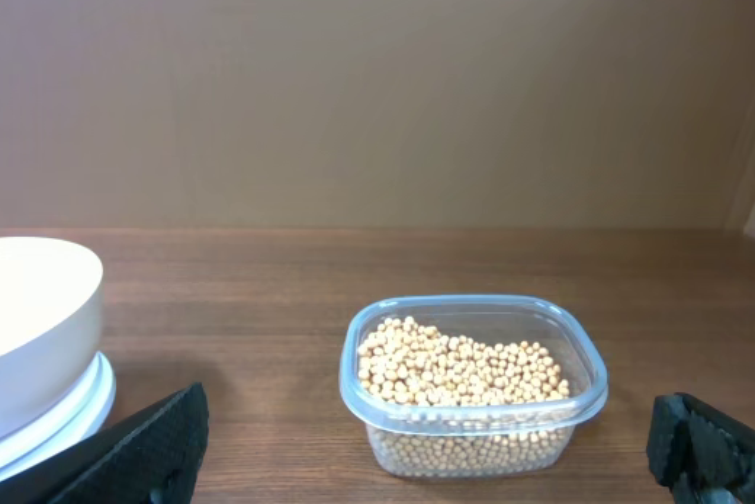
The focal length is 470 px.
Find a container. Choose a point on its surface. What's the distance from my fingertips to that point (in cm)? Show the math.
Where the fingertips would meet: at (435, 414), depth ≈ 9.5 cm
Container: at (436, 440), depth ≈ 26.3 cm
Ahead = object depth - fingertip depth = 26.3 - 9.5 = 16.8 cm
Right of the fingertips ≈ 0.0 cm
Down from the fingertips ≈ 7.6 cm
Distance = √(ahead² + right² + down²) = √(16.8² + 0.0² + 7.6²) = 18.4 cm
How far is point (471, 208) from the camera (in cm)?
64.0
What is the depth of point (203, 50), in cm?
52.1
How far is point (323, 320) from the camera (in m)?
0.441
